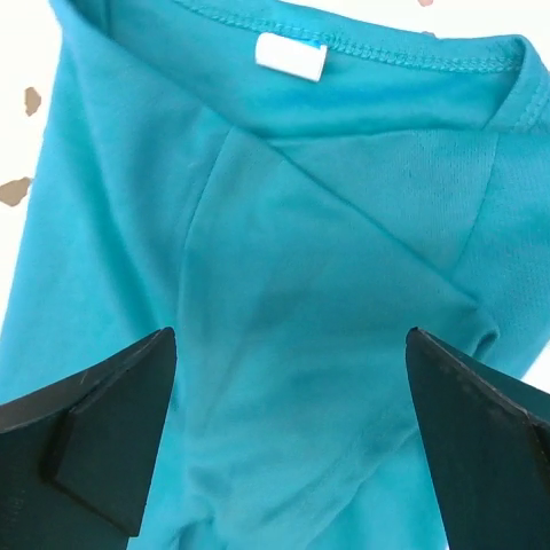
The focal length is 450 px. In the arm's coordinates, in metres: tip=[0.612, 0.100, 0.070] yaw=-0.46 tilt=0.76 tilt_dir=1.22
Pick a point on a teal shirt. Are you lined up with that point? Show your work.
Teal shirt: at (288, 220)
Going straight down, the gripper lands at: (301, 310)
Offset right in the picture ≈ -0.006 m
Offset up in the picture ≈ 0.038 m
Picture right, in the arm's axes = (cos(yaw), sin(yaw)) = (cos(-0.46), sin(-0.46)) = (0.896, -0.444)
Picture up, in the arm's axes = (-sin(yaw), cos(yaw)) = (0.444, 0.896)
Move = offset right × picture right + offset up × picture up = -0.006 × (0.896, -0.444) + 0.038 × (0.444, 0.896) = (0.011, 0.037) m
New position = tip + move = (0.612, 0.100) + (0.011, 0.037) = (0.623, 0.137) m
Length of the move = √(0.011² + 0.037²) = 0.039 m
Lined up (within 0.02 m)? 0.039 ≥ 0.02, so no
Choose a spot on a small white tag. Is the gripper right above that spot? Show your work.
Small white tag: at (300, 57)
Going straight down, the gripper lands at: (301, 310)
Offset right in the picture ≈ -0.001 m
Offset up in the picture ≈ 0.102 m
Picture right, in the arm's axes = (cos(yaw), sin(yaw)) = (cos(-0.46), sin(-0.46)) = (0.896, -0.444)
Picture up, in the arm's axes = (-sin(yaw), cos(yaw)) = (0.444, 0.896)
Move = offset right × picture right + offset up × picture up = -0.001 × (0.896, -0.444) + 0.102 × (0.444, 0.896) = (0.044, 0.092) m
New position = tip + move = (0.612, 0.100) + (0.044, 0.092) = (0.656, 0.192) m
Length of the move = √(0.044² + 0.092²) = 0.102 m
Lined up (within 0.02 m)? 0.102 ≥ 0.02, so no
